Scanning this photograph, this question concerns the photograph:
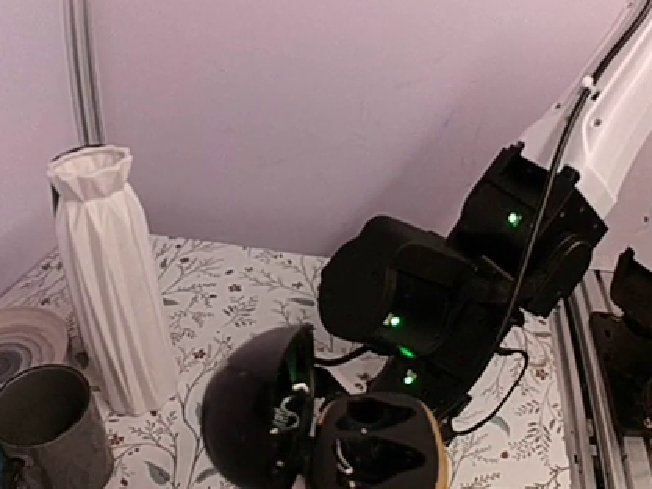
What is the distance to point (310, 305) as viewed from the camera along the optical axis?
63.1 centimetres

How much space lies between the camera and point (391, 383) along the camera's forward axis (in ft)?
1.088

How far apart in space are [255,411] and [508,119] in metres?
0.630

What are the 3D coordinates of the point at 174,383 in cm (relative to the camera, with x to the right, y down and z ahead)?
(-15.0, 13.4, 49.6)

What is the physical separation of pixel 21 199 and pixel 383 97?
0.516m

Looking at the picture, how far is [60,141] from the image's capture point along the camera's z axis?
73.4 cm

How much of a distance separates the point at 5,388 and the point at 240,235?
18.79 inches

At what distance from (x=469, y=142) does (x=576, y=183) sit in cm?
39.5

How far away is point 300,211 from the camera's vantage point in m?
0.770

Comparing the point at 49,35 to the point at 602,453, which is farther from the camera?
the point at 49,35

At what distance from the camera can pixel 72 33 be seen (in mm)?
698

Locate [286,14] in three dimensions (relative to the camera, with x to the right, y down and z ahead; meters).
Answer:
(-0.054, -0.293, 0.639)

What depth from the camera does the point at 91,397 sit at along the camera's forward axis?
0.377 metres

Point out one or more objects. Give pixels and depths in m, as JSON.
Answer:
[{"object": "open black charging case", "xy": [379, 463], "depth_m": 0.078}]

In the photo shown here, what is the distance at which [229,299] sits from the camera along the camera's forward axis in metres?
0.644

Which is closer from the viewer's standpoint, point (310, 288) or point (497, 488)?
point (497, 488)

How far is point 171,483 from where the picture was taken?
406mm

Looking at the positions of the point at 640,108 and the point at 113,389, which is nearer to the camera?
the point at 640,108
